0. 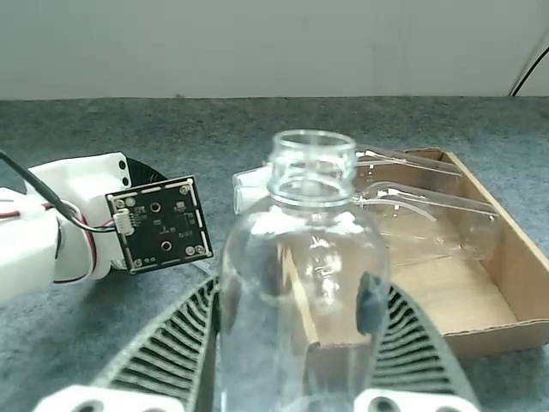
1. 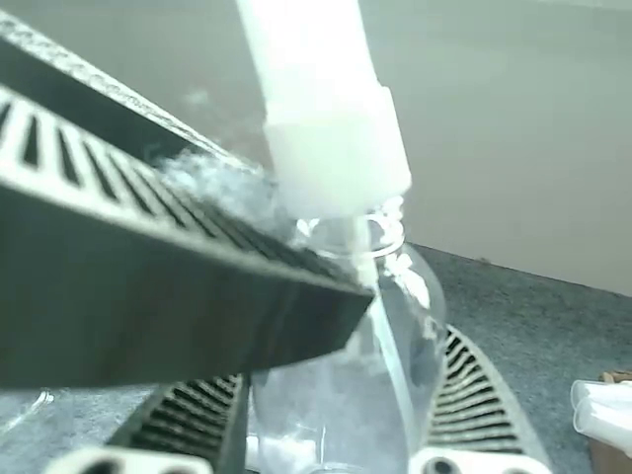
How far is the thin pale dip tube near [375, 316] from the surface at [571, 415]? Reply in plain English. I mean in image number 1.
A straight line from the thin pale dip tube near [375, 316] to the surface at [571, 415] would be 27 centimetres long.
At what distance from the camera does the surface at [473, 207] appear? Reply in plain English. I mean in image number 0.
The distance between the lens and the surface at [473, 207] is 26 centimetres.
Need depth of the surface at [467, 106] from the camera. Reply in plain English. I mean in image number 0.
The distance from the camera to the surface at [467, 106] is 48 centimetres.
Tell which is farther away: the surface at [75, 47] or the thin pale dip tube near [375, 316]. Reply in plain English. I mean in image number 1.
Between the surface at [75, 47] and the thin pale dip tube near [375, 316], the object deeper in the scene is the surface at [75, 47].
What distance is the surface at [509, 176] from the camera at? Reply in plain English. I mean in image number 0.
The surface at [509, 176] appears at a camera distance of 37 centimetres.
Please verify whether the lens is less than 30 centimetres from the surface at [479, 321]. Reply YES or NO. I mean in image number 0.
YES.
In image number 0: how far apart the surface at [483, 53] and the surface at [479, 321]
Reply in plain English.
The vector from the surface at [483, 53] to the surface at [479, 321] has a length of 35 centimetres.
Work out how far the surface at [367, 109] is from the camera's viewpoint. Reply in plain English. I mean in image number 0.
The distance from the camera to the surface at [367, 109] is 46 centimetres.
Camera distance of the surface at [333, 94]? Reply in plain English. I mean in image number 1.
The surface at [333, 94] sits 7 centimetres from the camera.
